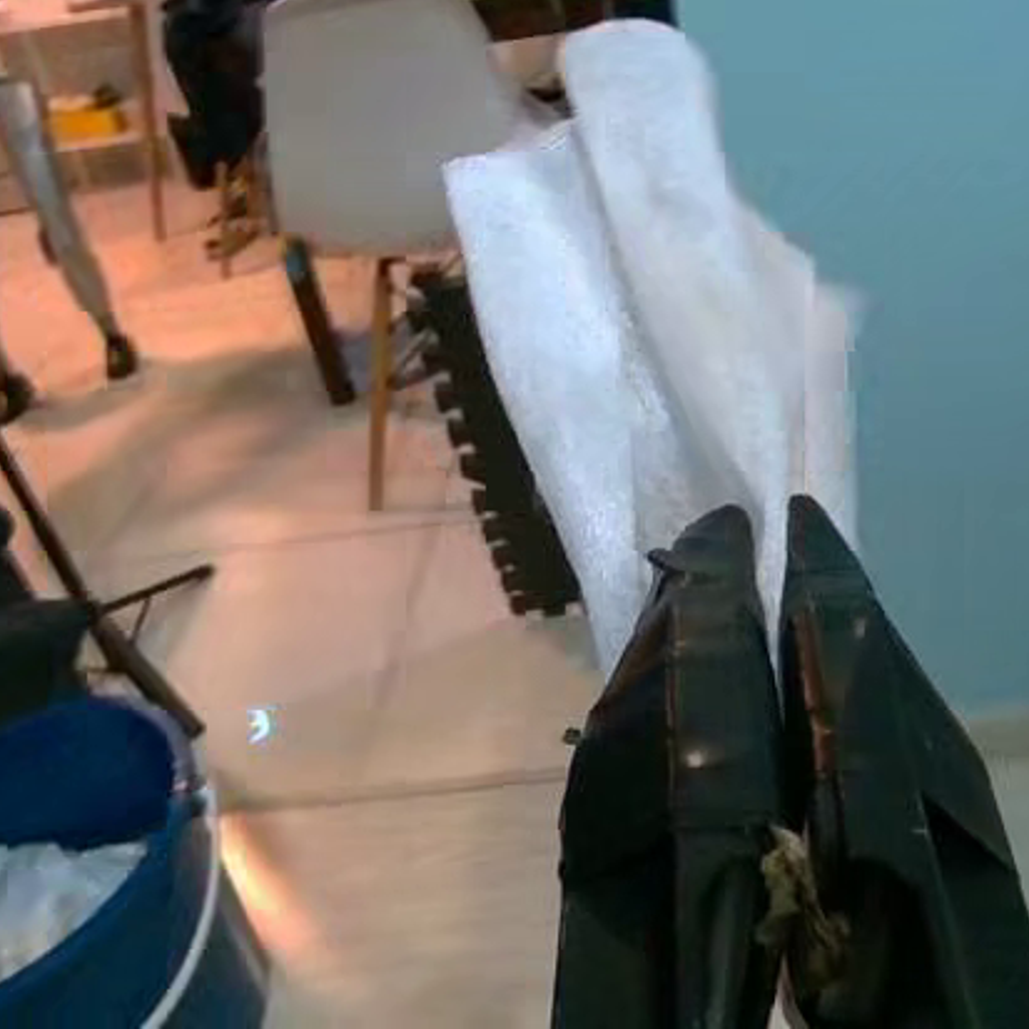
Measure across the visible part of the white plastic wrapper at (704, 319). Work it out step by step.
Physical span ≈ 4.4 cm
Endpoints: (503, 395), (816, 277)
Span in pixels = sqrt((816 - 503)^2 + (395 - 277)^2) = 335 px
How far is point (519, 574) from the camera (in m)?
1.245
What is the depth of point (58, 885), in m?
0.871
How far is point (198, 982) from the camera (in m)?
0.786
